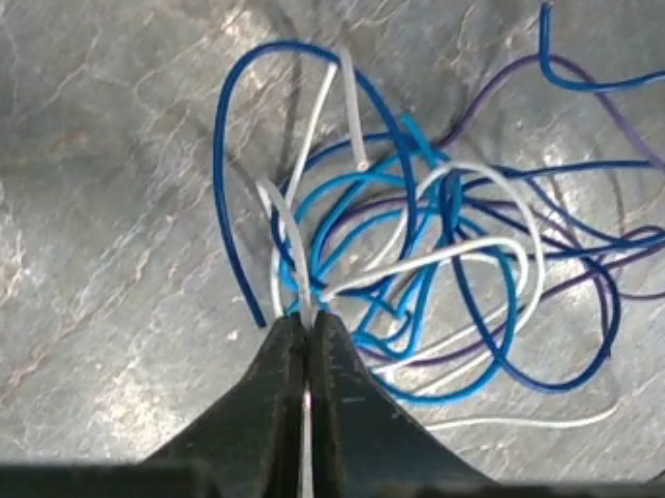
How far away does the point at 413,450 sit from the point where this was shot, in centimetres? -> 8.4cm
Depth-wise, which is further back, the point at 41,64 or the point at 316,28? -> the point at 316,28
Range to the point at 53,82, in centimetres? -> 14.2cm
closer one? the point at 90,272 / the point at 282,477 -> the point at 282,477
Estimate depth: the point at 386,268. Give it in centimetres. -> 20.0cm
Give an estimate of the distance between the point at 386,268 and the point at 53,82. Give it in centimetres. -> 9.6cm
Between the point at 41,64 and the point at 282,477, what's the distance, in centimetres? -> 9.9cm
